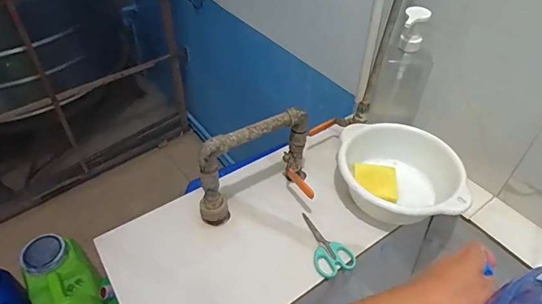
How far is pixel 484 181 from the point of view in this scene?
0.689 meters

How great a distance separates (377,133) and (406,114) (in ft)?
0.313

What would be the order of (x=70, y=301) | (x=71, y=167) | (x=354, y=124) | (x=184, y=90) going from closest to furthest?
(x=354, y=124) < (x=70, y=301) < (x=71, y=167) < (x=184, y=90)

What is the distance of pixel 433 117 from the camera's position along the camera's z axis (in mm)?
716

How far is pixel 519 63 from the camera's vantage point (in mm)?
577

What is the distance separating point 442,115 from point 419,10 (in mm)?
213

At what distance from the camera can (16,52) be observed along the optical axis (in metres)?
1.489

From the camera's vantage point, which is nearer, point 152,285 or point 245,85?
point 152,285

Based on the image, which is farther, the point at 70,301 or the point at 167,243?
the point at 70,301

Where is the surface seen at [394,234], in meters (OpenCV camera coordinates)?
(0.214, 0.142, 0.652)

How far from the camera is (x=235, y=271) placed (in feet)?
2.377

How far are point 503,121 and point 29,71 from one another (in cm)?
181.7

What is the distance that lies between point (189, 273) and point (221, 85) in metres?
1.345

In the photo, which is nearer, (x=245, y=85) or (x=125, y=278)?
(x=125, y=278)

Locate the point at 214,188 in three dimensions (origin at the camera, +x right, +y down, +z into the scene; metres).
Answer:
(-0.086, 0.055, 0.577)

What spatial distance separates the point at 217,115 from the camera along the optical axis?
1978 mm

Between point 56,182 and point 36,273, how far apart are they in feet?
2.713

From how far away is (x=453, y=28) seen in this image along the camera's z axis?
641mm

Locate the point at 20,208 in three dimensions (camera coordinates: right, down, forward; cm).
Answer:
(-111.3, 25.1, 166.9)

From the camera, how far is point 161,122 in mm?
2063

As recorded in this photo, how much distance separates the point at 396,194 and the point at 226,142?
318mm

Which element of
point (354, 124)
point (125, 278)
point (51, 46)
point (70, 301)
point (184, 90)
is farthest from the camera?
point (184, 90)

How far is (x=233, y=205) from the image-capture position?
2.226 ft
